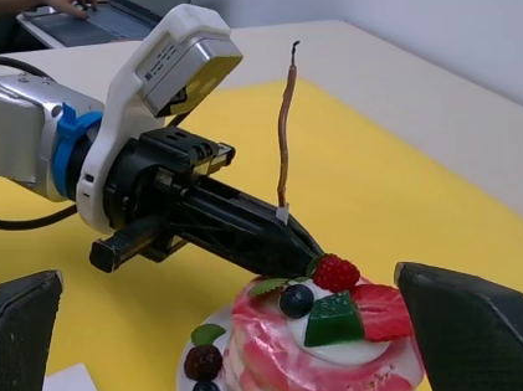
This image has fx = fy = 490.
Taking the red berry at (337, 276) as the fixed target, in which direction, right or left, must the dark berry at (205, 360) travel within the frame?
(1) right (2) left
Answer: 1
In this image, would the green leaf at (205, 333) be right or left of the red berry at (337, 276)?
(1) left (2) right
Answer: 1
Can you confirm whether the red berry at (337, 276) is wider than 3.8 cm?
(1) Yes (2) No
Answer: 2
Image question: is the dark berry at (205, 360) up or down from the red berry at (337, 276)?
(1) down (2) up
Answer: 1
